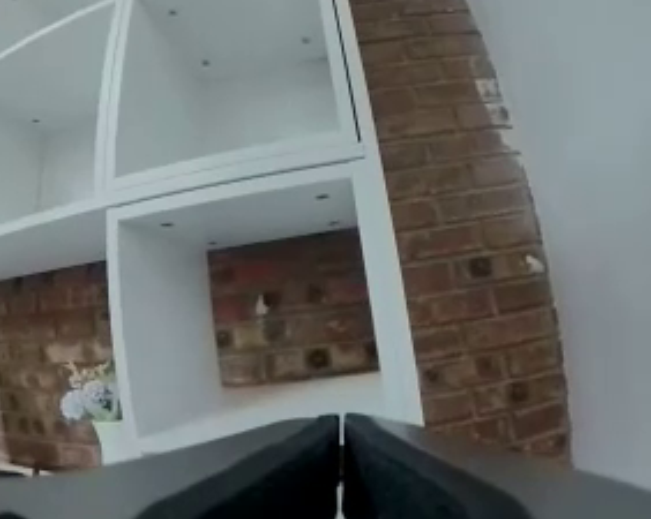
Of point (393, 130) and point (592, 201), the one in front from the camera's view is point (592, 201).
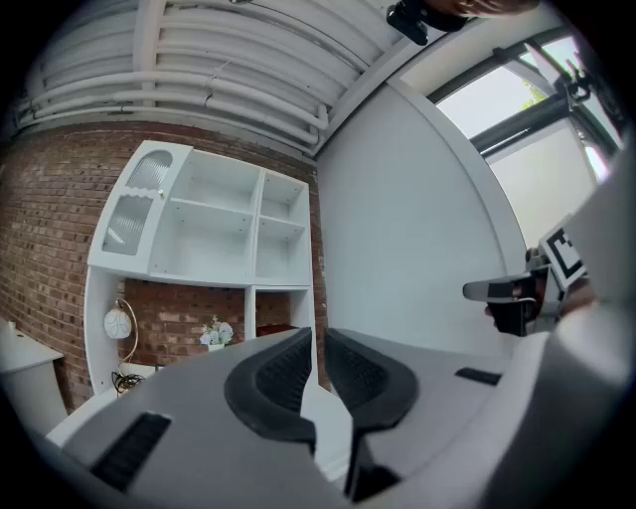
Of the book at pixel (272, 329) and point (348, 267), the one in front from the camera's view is the book at pixel (272, 329).
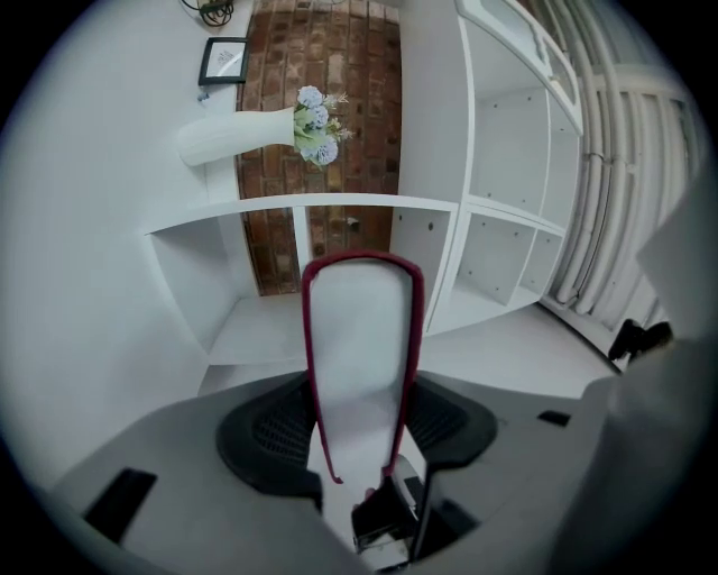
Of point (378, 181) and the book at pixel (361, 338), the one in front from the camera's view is the book at pixel (361, 338).
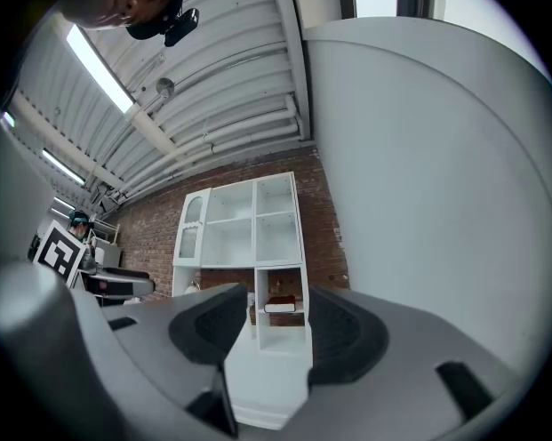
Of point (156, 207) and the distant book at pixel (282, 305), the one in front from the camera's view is the distant book at pixel (282, 305).
